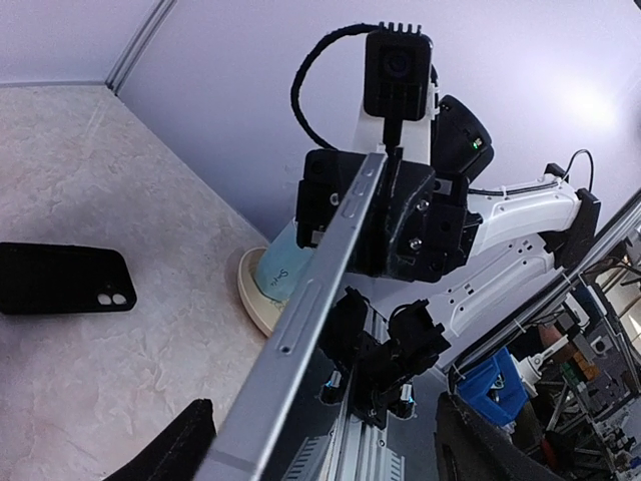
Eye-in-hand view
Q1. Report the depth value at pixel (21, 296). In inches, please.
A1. Approximately 9.1 in.

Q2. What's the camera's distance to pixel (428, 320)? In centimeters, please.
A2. About 47.0 cm from the camera.

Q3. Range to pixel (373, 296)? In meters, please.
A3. Around 0.750 m.

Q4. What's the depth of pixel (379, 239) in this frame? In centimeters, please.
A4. Approximately 14.7 cm.

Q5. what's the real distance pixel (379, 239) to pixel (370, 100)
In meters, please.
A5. roughly 0.084 m

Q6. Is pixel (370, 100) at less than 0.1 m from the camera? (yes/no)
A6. no

